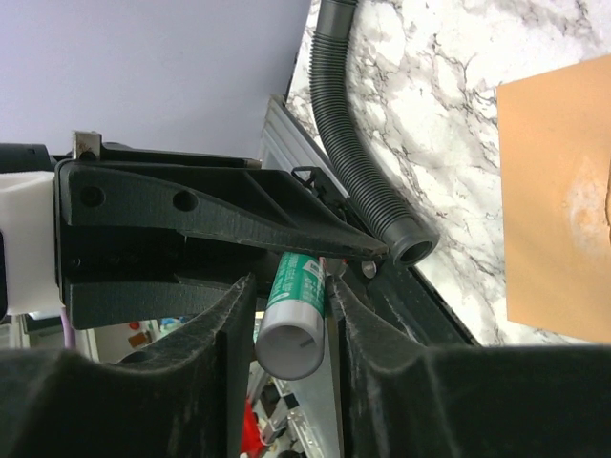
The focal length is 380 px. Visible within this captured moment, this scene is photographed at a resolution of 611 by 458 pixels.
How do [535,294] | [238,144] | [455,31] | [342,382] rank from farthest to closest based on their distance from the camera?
[238,144] > [455,31] > [535,294] > [342,382]

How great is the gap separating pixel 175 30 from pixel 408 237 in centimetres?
45.0

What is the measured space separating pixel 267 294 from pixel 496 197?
289 mm

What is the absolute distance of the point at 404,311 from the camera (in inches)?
19.20

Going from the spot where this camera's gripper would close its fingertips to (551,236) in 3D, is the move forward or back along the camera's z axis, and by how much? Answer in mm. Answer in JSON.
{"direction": "forward", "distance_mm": 165}

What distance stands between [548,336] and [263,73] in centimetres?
57.5

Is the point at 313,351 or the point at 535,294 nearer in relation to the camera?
the point at 313,351

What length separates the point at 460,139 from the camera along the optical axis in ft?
1.24

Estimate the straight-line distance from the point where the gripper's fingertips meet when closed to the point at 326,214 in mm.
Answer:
39

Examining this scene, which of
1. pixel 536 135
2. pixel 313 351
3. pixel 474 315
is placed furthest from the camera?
pixel 474 315

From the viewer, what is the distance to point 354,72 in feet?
1.63

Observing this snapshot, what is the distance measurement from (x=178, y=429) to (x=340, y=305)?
0.181 feet

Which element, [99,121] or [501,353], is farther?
[99,121]

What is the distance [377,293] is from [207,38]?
0.46 meters

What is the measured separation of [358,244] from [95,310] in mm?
108

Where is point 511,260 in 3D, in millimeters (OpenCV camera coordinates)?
(190, 27, 349)

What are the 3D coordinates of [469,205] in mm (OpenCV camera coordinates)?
(165, -27, 382)

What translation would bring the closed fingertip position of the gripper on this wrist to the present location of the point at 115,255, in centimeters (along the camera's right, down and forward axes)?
(-7.5, -1.0, 0.8)

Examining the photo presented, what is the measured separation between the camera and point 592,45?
0.887 ft

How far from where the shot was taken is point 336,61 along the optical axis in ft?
1.61

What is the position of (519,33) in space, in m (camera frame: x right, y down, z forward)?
(0.178, -0.167, 0.312)

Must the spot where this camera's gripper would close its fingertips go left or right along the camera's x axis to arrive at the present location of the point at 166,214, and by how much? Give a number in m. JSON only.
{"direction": "left", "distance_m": 0.049}

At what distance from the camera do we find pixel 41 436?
33mm

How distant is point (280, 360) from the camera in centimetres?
11.2

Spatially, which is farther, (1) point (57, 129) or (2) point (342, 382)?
(1) point (57, 129)

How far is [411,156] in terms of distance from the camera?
1.433 feet

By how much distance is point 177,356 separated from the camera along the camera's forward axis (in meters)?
0.07
